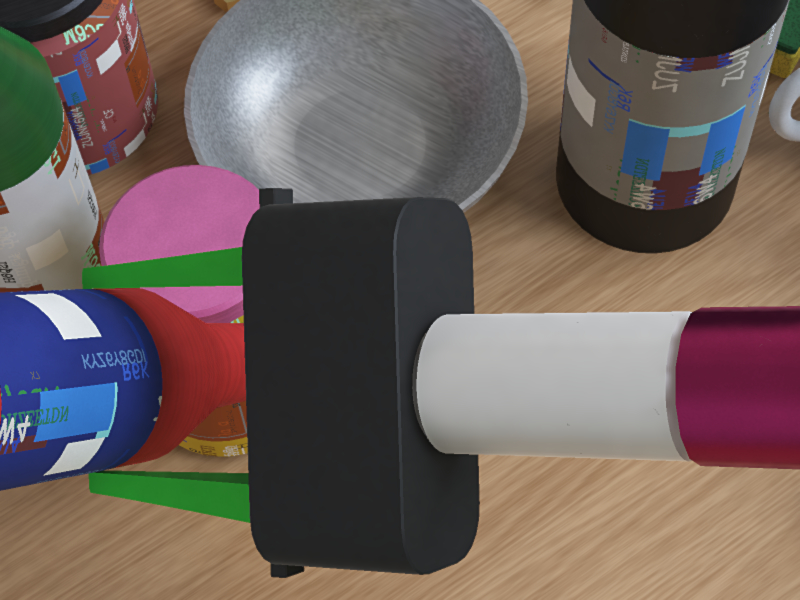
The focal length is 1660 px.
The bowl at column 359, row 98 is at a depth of 83.8 centimetres.
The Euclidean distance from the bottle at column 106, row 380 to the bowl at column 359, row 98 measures 36.1 centimetres.
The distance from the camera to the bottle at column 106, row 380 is 50.6 centimetres.
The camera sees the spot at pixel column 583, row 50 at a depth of 69.6 centimetres.
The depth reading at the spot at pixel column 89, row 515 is 73.9 centimetres.
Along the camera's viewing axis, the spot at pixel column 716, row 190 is 76.0 centimetres out.
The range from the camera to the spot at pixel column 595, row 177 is 75.7 centimetres.
